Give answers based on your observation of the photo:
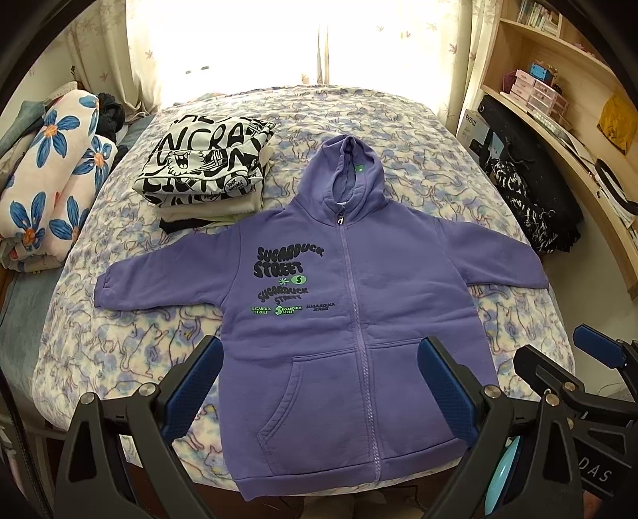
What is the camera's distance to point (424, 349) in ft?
0.330

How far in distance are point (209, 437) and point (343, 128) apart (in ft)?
3.062

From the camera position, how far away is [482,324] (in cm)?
41.5

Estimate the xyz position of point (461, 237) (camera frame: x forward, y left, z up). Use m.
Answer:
(0.522, -0.353, 0.080)

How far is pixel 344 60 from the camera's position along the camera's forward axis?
932 mm

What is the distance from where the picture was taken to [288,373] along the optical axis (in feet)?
1.183

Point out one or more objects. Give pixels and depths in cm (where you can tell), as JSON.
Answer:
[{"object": "flowered quilt roll", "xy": [48, 176]}, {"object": "bed", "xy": [419, 132], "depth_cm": 77.3}, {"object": "purple zip hoodie", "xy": [351, 304], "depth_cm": 43.5}, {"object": "wooden shelf", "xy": [585, 100]}]

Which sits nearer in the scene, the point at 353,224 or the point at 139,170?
the point at 353,224

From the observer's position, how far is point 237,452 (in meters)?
0.277

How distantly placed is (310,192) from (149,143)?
2.646ft

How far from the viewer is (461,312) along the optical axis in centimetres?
42.2

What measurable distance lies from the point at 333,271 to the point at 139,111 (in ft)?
4.767

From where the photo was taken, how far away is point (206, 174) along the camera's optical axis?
0.457 m

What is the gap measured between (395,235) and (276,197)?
0.995 feet

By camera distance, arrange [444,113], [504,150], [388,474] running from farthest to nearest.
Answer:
[444,113]
[504,150]
[388,474]

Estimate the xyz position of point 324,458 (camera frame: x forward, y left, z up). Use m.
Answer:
(0.274, -0.010, -0.268)

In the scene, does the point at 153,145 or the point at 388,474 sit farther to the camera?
the point at 153,145

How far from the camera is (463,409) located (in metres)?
0.062
